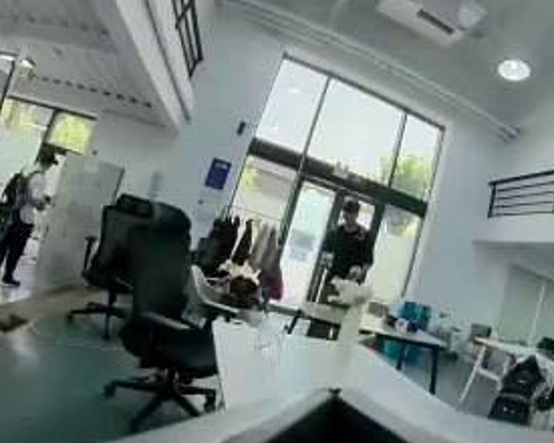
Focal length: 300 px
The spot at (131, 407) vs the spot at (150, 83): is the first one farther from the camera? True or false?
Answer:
False
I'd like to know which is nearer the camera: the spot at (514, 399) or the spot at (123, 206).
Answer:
The spot at (514, 399)
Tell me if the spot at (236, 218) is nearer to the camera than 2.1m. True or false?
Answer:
False
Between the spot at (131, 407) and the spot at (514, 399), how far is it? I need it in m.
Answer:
2.54m
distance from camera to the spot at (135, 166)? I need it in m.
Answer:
4.25m
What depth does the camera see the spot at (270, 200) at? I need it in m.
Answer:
4.97m
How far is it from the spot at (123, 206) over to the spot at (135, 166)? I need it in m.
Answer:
1.73m
